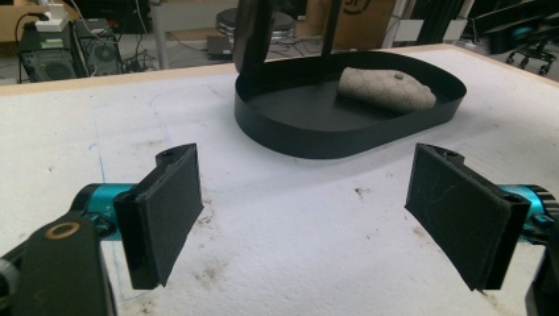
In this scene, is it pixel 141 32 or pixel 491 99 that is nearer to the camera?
pixel 491 99

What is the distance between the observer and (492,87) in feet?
1.460

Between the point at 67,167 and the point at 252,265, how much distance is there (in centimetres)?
16.2

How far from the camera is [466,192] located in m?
0.077

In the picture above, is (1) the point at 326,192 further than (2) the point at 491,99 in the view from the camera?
No

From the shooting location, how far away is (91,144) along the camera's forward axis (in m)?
0.240

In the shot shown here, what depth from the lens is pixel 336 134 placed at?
9.45 inches

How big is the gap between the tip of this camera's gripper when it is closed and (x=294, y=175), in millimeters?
120

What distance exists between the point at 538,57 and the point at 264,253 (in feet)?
12.780

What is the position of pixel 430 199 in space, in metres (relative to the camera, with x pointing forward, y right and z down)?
(0.094, 0.050, 0.014)

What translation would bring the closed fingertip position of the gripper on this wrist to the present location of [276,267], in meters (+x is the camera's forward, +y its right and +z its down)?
(0.055, -0.012, 0.057)

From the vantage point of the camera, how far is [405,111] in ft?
1.076

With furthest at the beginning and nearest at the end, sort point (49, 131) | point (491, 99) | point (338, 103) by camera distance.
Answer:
point (491, 99) → point (338, 103) → point (49, 131)

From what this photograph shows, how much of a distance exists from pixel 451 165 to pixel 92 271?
3.65 inches

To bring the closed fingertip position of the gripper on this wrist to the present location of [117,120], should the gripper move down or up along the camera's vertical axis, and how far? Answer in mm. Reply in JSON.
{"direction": "up", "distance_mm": 43}

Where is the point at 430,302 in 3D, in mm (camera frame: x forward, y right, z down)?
(161, 85, 82)

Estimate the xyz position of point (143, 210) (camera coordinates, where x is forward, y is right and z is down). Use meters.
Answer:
(0.068, -0.033, 0.012)

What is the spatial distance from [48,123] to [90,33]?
134.3cm

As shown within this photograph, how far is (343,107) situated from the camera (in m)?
0.337

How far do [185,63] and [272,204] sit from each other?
2.003 metres

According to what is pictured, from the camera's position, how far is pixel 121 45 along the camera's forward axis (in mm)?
2007

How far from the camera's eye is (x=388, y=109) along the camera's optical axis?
340mm

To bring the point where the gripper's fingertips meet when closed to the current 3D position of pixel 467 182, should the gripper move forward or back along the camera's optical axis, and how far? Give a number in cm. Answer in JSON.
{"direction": "back", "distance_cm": 3.7}

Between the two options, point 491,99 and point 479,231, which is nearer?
point 479,231

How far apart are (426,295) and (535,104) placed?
40.3cm

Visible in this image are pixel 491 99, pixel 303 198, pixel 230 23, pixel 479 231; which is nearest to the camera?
pixel 479 231

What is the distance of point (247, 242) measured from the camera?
0.180 metres
